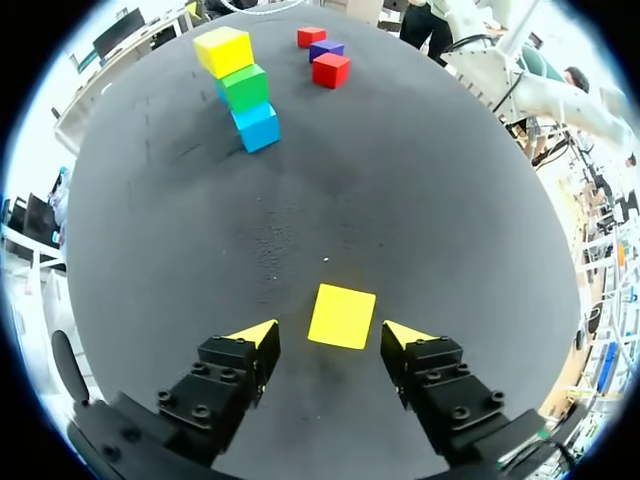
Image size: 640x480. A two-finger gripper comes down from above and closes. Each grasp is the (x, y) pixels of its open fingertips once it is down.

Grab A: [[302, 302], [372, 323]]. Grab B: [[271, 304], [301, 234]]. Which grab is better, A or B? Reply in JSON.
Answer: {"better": "A", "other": "misses"}

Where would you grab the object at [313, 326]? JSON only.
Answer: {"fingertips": [[295, 304], [377, 321]]}

